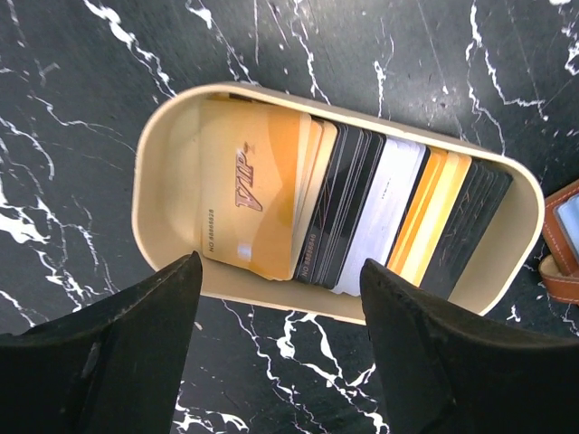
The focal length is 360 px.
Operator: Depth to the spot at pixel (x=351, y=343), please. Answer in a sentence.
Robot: The depth of the spot at pixel (x=351, y=343) is 252 mm.
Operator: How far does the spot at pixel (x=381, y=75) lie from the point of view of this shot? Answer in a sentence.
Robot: The spot at pixel (x=381, y=75) has a depth from the camera of 178 mm.
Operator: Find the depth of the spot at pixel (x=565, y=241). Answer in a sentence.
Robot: The camera is separated from the spot at pixel (x=565, y=241) by 213 mm.
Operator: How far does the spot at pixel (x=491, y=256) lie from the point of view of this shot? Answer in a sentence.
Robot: The spot at pixel (x=491, y=256) sits 189 mm from the camera.
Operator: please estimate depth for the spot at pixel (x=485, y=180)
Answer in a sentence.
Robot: From the lens, the spot at pixel (x=485, y=180) is about 169 mm away.
